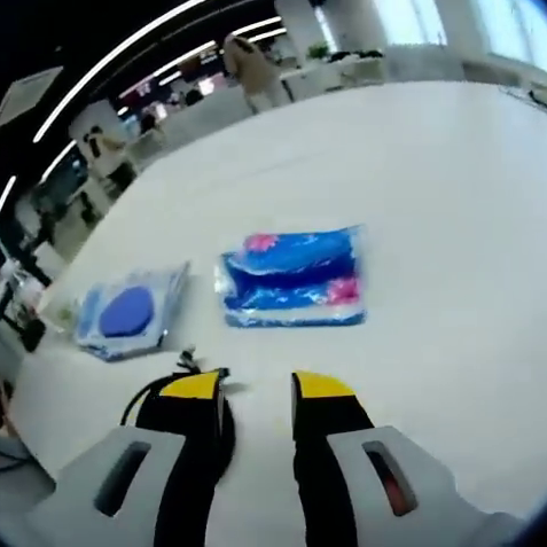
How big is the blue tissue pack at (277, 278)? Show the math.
Physical span ≈ 13.2 cm
Edges: (215, 281), (360, 275)
Span in pixels = √((360 - 215)² + (281 - 275)²) = 145 px
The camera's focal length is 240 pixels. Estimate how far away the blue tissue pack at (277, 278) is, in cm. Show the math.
Distance = focal length × physical span / span in pixels = 240 × 13.2 / 145 = 21.8 cm
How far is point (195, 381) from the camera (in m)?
0.09
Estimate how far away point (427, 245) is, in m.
0.18
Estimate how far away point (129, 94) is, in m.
2.55
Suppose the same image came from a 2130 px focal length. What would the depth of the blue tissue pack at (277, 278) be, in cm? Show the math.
Distance = focal length × physical span / span in pixels = 2130 × 13.2 / 145 = 193.9 cm
